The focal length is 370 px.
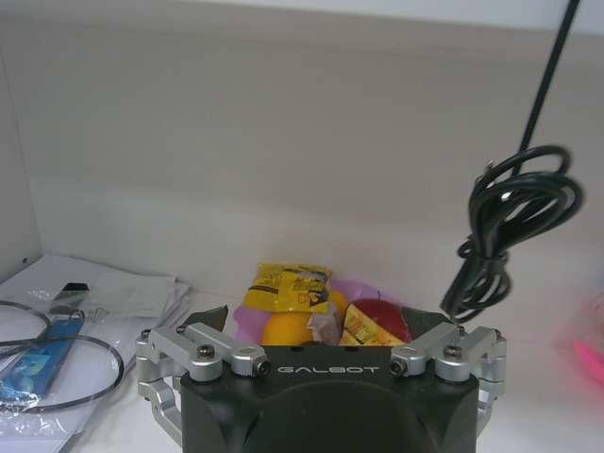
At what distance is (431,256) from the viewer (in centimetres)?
50.9

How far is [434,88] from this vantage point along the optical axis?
43.5 cm

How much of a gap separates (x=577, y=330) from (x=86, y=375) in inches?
24.92

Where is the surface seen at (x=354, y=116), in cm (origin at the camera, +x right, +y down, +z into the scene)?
(7.0, -14.1, 46.0)

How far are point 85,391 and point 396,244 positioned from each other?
407 mm

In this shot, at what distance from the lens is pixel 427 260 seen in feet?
1.68

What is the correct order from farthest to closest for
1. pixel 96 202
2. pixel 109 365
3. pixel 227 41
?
pixel 96 202 → pixel 227 41 → pixel 109 365

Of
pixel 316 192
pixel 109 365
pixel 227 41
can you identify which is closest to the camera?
pixel 109 365

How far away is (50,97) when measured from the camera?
1.645 ft

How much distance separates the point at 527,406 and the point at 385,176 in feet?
1.05

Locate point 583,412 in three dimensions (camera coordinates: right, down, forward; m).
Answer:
(0.328, 0.211, 0.421)

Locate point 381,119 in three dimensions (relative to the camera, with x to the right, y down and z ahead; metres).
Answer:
(0.104, -0.137, 0.457)

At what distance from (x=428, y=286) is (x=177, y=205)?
0.38 meters

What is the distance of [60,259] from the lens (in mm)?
584

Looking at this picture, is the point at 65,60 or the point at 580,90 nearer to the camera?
the point at 580,90

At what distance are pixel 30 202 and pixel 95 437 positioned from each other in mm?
395

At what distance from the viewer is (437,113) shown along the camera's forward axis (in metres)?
0.45

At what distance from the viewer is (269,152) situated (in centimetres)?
49.2

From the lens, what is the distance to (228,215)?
535 millimetres

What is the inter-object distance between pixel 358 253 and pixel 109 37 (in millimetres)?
434

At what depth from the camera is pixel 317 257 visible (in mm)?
540

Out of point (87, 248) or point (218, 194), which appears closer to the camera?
point (218, 194)
